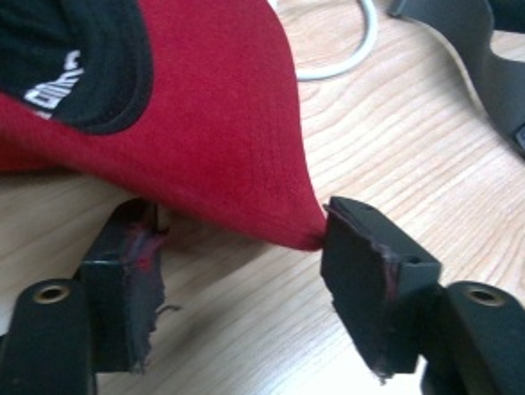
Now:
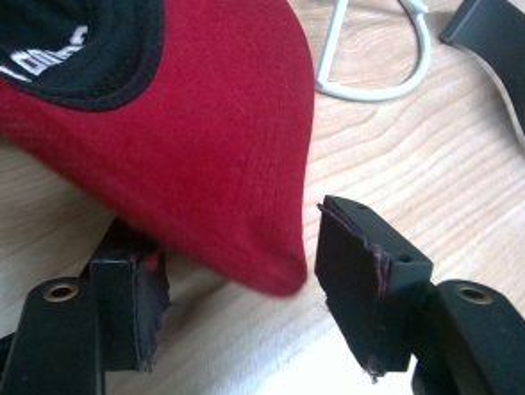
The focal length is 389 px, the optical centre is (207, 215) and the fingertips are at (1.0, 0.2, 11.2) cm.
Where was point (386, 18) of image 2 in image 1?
[331, 1]
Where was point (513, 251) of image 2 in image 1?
[466, 210]
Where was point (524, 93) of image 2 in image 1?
[473, 57]
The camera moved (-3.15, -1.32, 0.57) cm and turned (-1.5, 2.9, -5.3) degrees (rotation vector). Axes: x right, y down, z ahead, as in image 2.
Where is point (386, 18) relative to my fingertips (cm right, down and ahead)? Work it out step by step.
Same point in image 1: (331, 1)
Lens distortion: small
Corrected for the turn = (331, 1) rotated by (1.5, -2.9, 5.3) degrees = (331, 3)
Shift in x = 331 - 386 = -55 px
Pixels from centre = 331 - 207 = 124 px
Depth = (focal length × move right - pixels from centre × move ahead) / shift = (389 × (-3.15) - 124 × 0.57) / (-55) = (-1225.35 - 70.68) / (-55) = -1296.03 / (-55) = 23.6 cm
Right of the camera = (x - centre x) × depth / focal length = (386 - 207) × 23.6 / 389 = 10.9 cm
Down from the camera = (y - centre y) × depth / focal length = (18 - 215) × 23.6 / 389 = -12.0 cm
From the fingertips = (right, down, depth) - fingertips = (10.9, -12.0, 23.6) - (1.0, 0.2, 11.2) = (9.9, -12.2, 12.4) cm
Between the fingers? no
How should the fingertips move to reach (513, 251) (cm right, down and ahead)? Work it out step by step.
Same point in image 1: (466, 210)
Lens distortion: small
Corrected for the turn = (466, 210) rotated by (1.5, -2.9, 5.3) degrees = (438, 222)
Shift in x = 438 - 513 = -75 px
Pixels from centre = 438 - 207 = 231 px
Depth = (focal length × move right - pixels from centre × move ahead) / shift = (389 × (-3.15) - 231 × 0.57) / (-75) = (-1225.35 - 131.67) / (-75) = -1357.02 / (-75) = 18.1 cm
Right of the camera ≈ 14.4 cm
Down from the camera ≈ 1.7 cm
From the fingertips = (right, down, depth) - fingertips = (14.4, 1.7, 18.1) - (1.0, 0.2, 11.2) = (13.4, 1.5, 6.9) cm
Between the fingers? no
